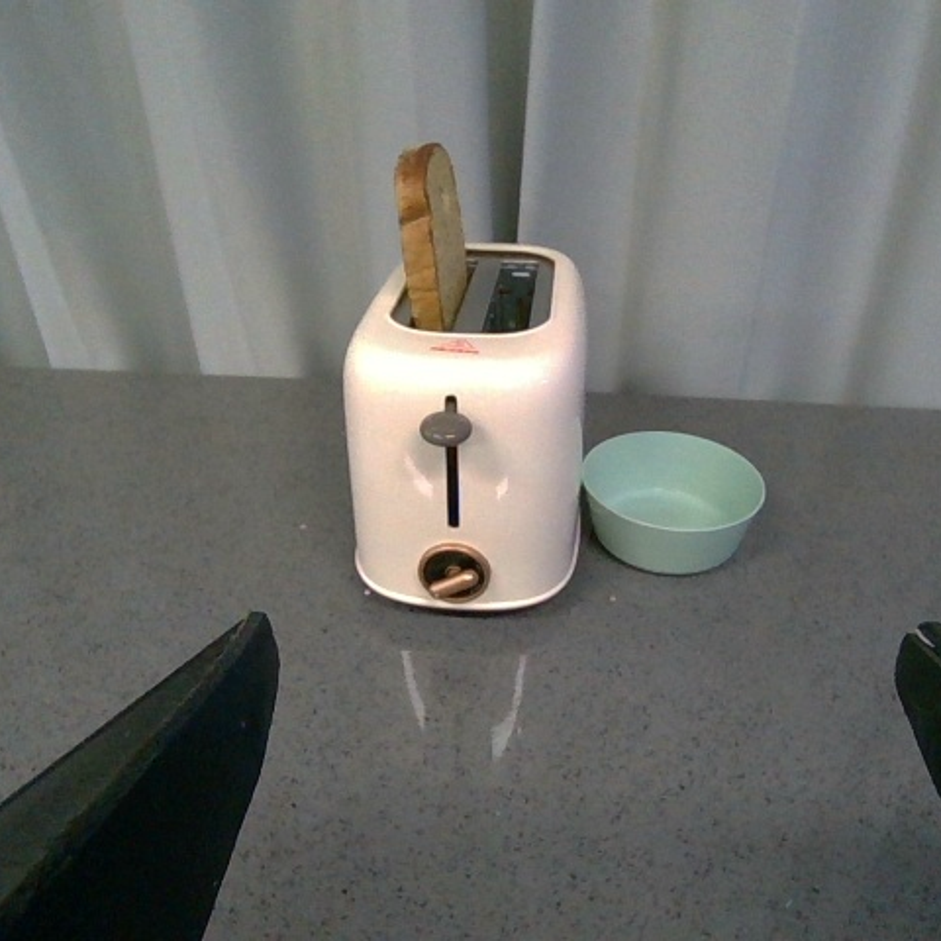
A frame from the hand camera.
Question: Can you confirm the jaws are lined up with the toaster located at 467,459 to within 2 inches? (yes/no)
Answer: No

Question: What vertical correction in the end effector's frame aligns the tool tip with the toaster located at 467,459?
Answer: Down: 4.6 inches

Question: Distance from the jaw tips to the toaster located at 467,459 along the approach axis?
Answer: Approx. 10.4 inches

